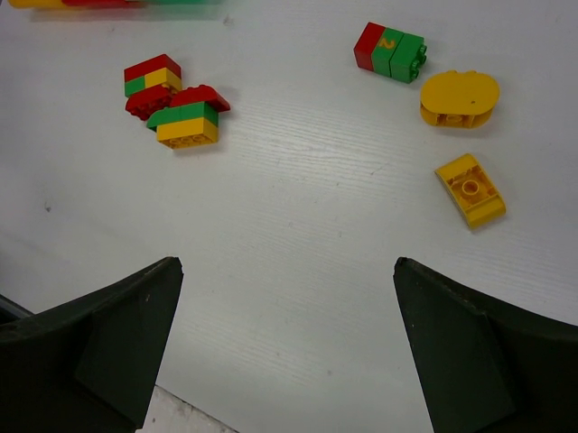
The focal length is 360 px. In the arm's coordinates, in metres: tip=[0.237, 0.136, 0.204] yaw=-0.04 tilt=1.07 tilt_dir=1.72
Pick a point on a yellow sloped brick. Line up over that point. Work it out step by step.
Yellow sloped brick: pixel (470, 188)
Going straight down, the gripper lands at: (359, 273)
Offset right in the picture ~ 0.101 m
Offset up in the picture ~ 0.072 m
Picture right, in the arm's axes = (cos(yaw), sin(yaw)) = (cos(-0.04), sin(-0.04)) = (0.999, -0.040)
Picture up, in the arm's axes = (-sin(yaw), cos(yaw)) = (0.040, 0.999)
Move = offset right * picture right + offset up * picture up = 0.101 * (0.999, -0.040) + 0.072 * (0.040, 0.999) = (0.104, 0.068) m
New position = tip + move = (0.237, 0.136) + (0.104, 0.068) = (0.341, 0.204) m
Length of the move = sqrt(0.104**2 + 0.068**2) = 0.124 m
Lined up before the move (within 0.02 m)? 0.124 >= 0.02, so no
